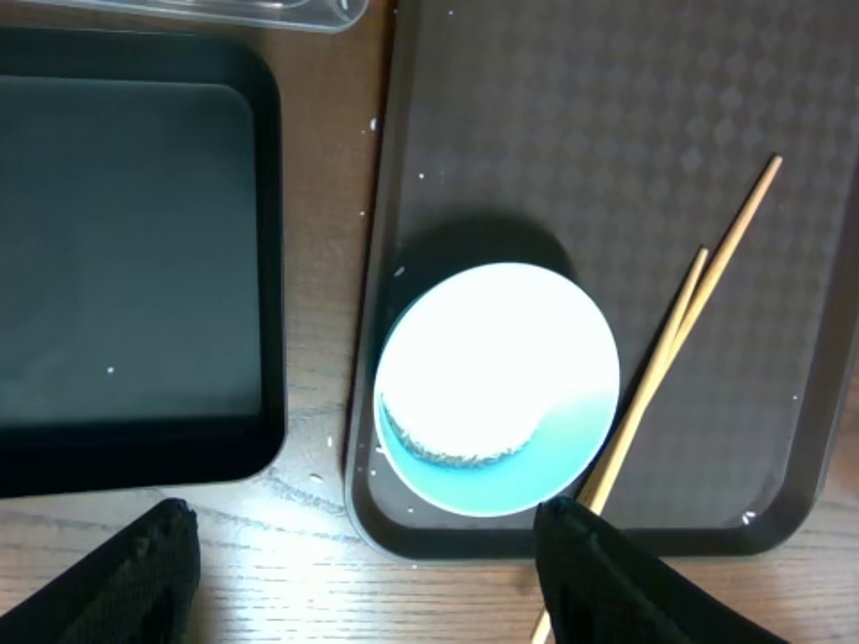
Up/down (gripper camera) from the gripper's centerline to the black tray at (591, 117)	up
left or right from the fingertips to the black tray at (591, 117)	right
